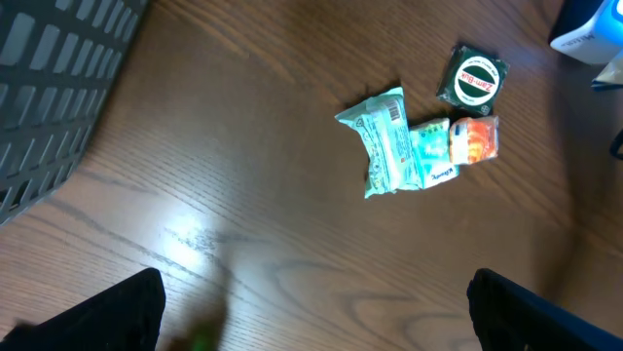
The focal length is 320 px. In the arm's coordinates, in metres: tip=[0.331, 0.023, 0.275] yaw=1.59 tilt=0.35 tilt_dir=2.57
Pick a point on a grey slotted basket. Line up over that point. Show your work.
Grey slotted basket: pixel (65, 37)
Going straight down, the gripper lands at: (264, 164)
Offset right in the image ~ -0.131 m
Offset up in the image ~ 0.102 m
Image right, in the arm's axes = (cos(yaw), sin(yaw)) = (cos(1.59), sin(1.59)) = (-0.019, 1.000)
Image up, in the arm's axes = (-sin(yaw), cos(yaw)) = (-1.000, -0.019)
Move = offset right * image right + offset up * image up = -0.131 * (-0.019, 1.000) + 0.102 * (-1.000, -0.019) = (-0.100, -0.133) m
Goal = tip + move = (0.331, 0.023) + (-0.100, -0.133) = (0.231, -0.110) m
Distance to move = sqrt((-0.100)**2 + (-0.133)**2) = 0.166 m
Lined up before moving (within 0.02 m)? 0.166 >= 0.02, so no
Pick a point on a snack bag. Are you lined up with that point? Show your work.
Snack bag: pixel (472, 132)
Going straight down, the gripper lands at: (264, 164)
Offset right in the image ~ 0.231 m
Offset up in the image ~ 0.040 m
Image right, in the arm's axes = (cos(yaw), sin(yaw)) = (cos(1.59), sin(1.59)) = (-0.019, 1.000)
Image up, in the arm's axes = (-sin(yaw), cos(yaw)) = (-1.000, -0.019)
Move = offset right * image right + offset up * image up = 0.231 * (-0.019, 1.000) + 0.040 * (-1.000, -0.019) = (-0.044, 0.230) m
Goal = tip + move = (0.331, 0.023) + (-0.044, 0.230) = (0.287, 0.253) m
Distance to move = sqrt((-0.044)**2 + 0.230**2) = 0.234 m
Lined up (within 0.02 m)? 0.234 >= 0.02, so no
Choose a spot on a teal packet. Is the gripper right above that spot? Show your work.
Teal packet: pixel (377, 117)
Going straight down, the gripper lands at: (264, 164)
Offset right in the image ~ 0.120 m
Offset up in the image ~ 0.055 m
Image right, in the arm's axes = (cos(yaw), sin(yaw)) = (cos(1.59), sin(1.59)) = (-0.019, 1.000)
Image up, in the arm's axes = (-sin(yaw), cos(yaw)) = (-1.000, -0.019)
Move = offset right * image right + offset up * image up = 0.120 * (-0.019, 1.000) + 0.055 * (-1.000, -0.019) = (-0.057, 0.119) m
Goal = tip + move = (0.331, 0.023) + (-0.057, 0.119) = (0.274, 0.142) m
Distance to move = sqrt((-0.057)**2 + 0.119**2) = 0.132 m
Lined up (within 0.02 m)? 0.132 >= 0.02, so no
